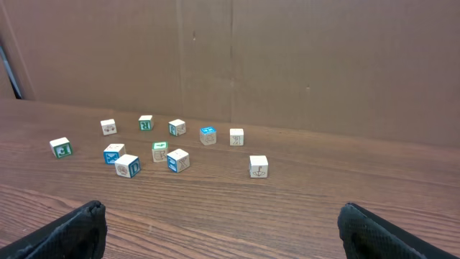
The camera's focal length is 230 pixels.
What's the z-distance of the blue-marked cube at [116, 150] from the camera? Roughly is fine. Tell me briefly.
About 455 millimeters from the camera.
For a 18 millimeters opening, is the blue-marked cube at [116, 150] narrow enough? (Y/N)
N
